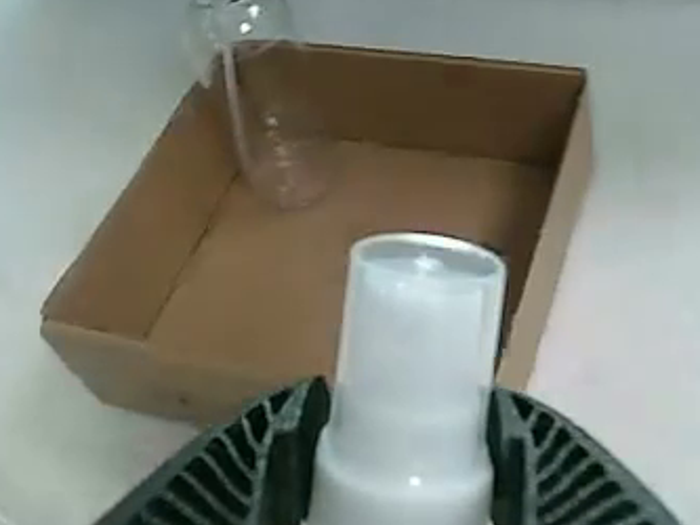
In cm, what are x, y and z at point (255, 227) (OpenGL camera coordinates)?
(-3.9, 1.4, -39.3)

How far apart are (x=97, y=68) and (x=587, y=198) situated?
26.3cm

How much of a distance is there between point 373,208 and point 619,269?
0.340 ft

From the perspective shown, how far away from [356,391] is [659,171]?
286 millimetres

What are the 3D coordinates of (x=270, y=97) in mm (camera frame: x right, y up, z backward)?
(-30, 63, -363)

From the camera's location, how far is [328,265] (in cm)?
37.4

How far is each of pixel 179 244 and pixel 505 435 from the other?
0.269 meters

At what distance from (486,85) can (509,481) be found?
26.1 cm

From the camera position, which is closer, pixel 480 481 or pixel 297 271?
pixel 480 481

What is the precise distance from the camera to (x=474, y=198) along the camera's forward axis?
1.255 ft

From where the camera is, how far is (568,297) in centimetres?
34.7

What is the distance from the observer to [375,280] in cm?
11.9

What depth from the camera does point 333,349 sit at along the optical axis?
0.348 meters

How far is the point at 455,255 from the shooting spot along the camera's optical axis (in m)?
0.124

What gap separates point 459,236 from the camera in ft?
1.218

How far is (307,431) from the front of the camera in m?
0.128

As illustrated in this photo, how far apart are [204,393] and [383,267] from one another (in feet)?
0.657

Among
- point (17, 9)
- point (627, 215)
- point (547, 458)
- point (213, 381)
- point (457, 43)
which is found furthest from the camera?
point (17, 9)

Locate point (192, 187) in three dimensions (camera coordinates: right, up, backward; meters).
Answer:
(-0.062, 0.029, -0.378)

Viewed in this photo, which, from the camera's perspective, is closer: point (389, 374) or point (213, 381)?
point (389, 374)

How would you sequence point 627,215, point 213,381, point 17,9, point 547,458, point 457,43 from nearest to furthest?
point 547,458
point 213,381
point 627,215
point 457,43
point 17,9

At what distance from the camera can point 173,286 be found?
37.6 cm

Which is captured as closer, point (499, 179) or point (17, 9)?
point (499, 179)
